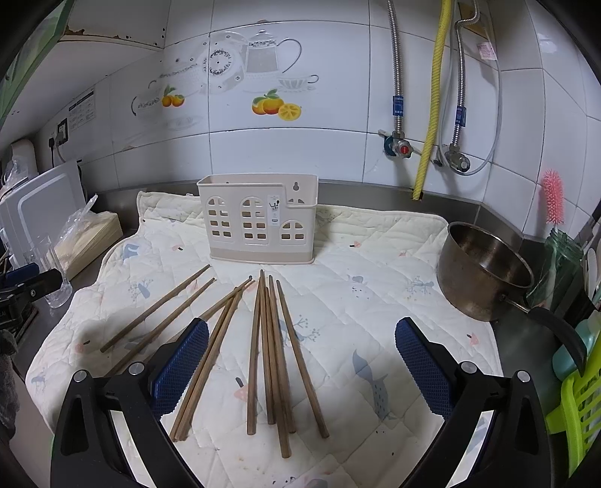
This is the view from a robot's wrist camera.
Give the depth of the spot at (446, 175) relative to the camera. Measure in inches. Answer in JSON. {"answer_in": 16.5}
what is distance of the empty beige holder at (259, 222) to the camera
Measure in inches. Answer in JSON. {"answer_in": 14.1}
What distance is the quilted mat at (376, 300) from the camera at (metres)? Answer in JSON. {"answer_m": 0.324}
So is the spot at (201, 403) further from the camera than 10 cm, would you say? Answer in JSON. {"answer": true}
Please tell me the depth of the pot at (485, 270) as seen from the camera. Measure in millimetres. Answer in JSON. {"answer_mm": 236}
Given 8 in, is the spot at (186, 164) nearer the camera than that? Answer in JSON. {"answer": false}
